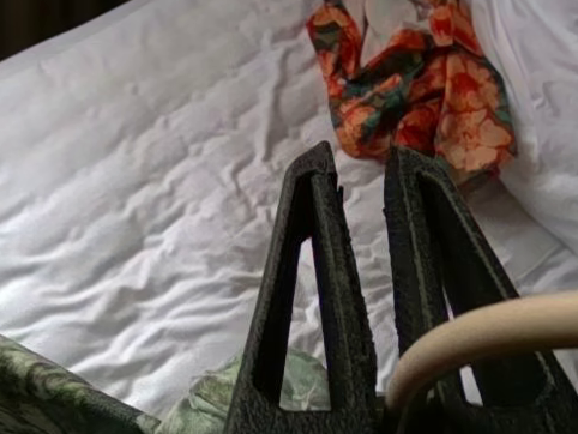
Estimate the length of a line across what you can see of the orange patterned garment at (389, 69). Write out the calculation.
Physical span ≈ 22.5 cm
Opposite edges: (326, 87), (480, 45)
Span in pixels = √((480 − 326)² + (87 − 45)²) = 160 px
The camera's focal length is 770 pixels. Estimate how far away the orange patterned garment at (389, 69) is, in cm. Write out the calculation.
Distance from the camera = focal length × physical span ÷ span in pixels = 770 × 22.5 ÷ 160 = 108.3 cm
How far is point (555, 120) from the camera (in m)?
1.005
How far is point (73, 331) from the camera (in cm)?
83.6
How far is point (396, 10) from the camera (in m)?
1.148
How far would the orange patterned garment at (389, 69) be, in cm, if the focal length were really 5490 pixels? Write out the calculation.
Distance from the camera = focal length × physical span ÷ span in pixels = 5490 × 22.5 ÷ 160 = 772.0 cm
